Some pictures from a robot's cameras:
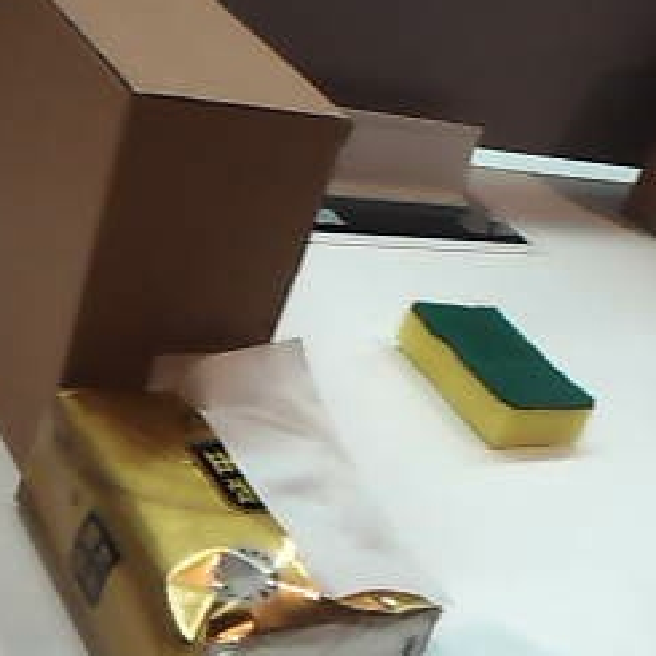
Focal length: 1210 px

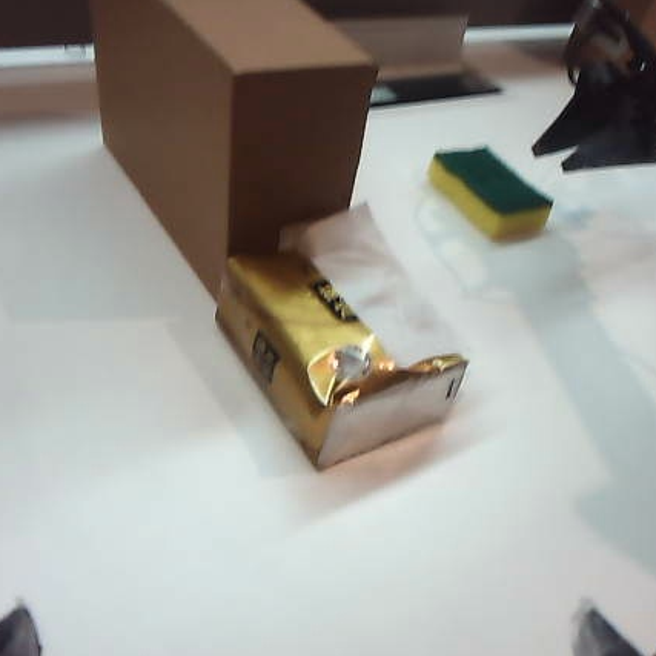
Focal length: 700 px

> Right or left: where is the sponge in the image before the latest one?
right
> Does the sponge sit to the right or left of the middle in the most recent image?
right
